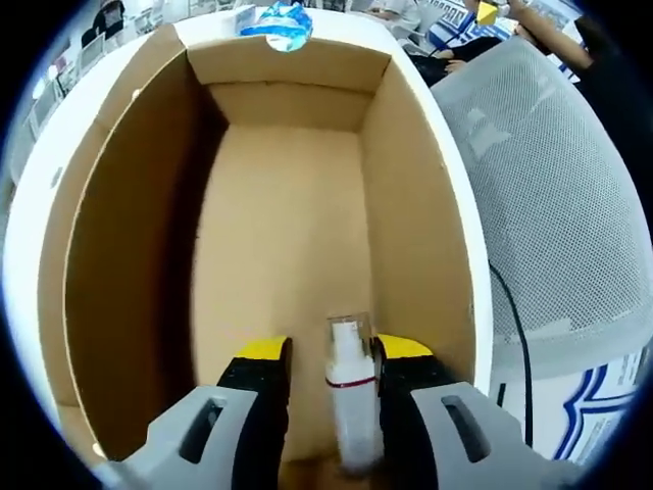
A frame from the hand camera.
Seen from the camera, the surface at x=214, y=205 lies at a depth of 13.8 centimetres.
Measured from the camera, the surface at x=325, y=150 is 17.4 centimetres away.
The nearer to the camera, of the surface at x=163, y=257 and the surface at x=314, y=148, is the surface at x=163, y=257.
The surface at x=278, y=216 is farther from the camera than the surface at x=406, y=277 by 3.7 centimetres.
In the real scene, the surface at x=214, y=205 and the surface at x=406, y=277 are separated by 13.6 centimetres, point to point.
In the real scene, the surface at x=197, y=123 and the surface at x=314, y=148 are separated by 10.4 centimetres, point to point.
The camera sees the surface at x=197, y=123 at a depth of 12.7 centimetres.
